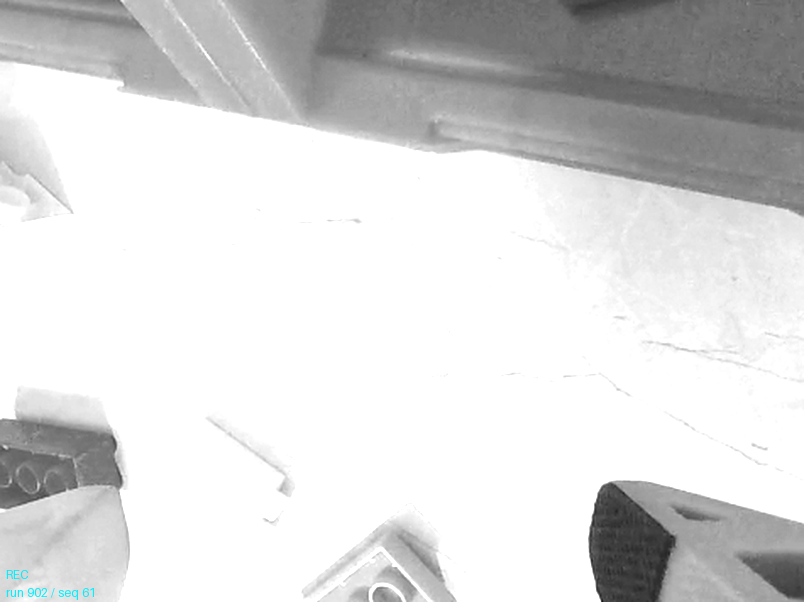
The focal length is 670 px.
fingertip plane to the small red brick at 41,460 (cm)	13.4
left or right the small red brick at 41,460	left
